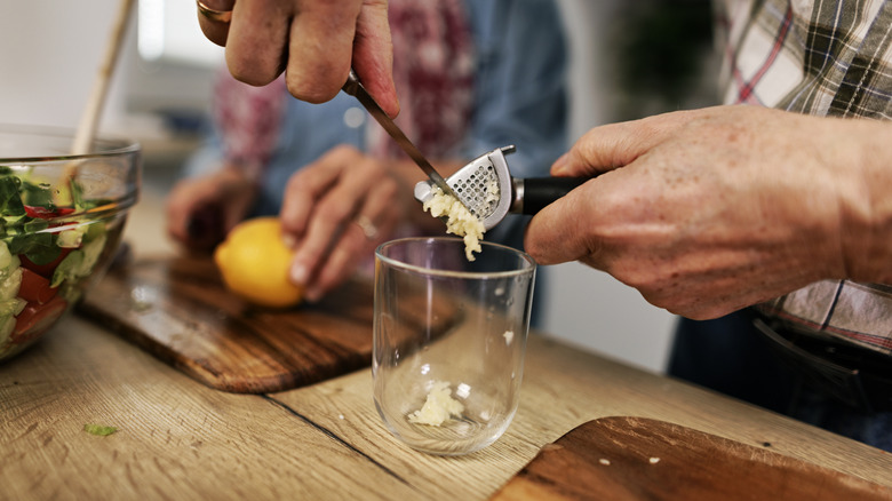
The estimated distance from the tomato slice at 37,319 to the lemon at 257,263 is fifteen centimetres.
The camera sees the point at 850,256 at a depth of twenty-nine centimetres.
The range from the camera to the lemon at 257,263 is forty-eight centimetres.
